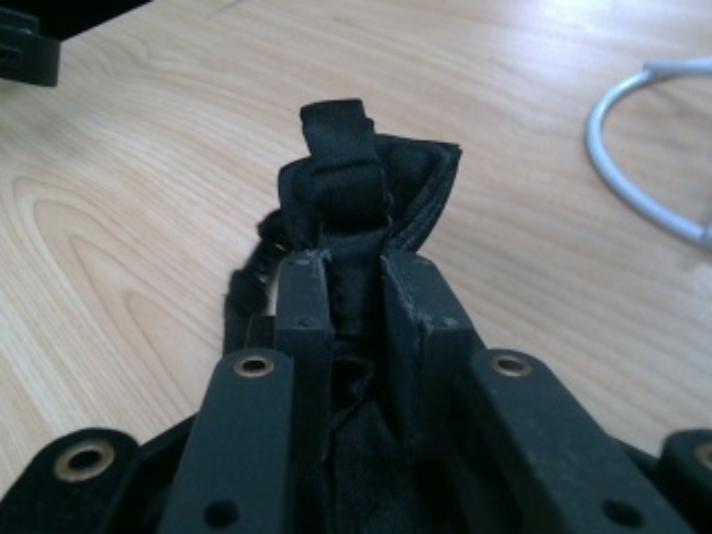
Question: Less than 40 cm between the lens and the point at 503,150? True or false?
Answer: True.

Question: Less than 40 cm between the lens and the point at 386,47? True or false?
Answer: True.

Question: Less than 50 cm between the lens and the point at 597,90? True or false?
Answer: True.

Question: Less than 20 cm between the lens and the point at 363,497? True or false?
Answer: True.

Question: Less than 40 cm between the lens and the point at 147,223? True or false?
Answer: True.

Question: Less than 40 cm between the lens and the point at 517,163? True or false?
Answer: True.

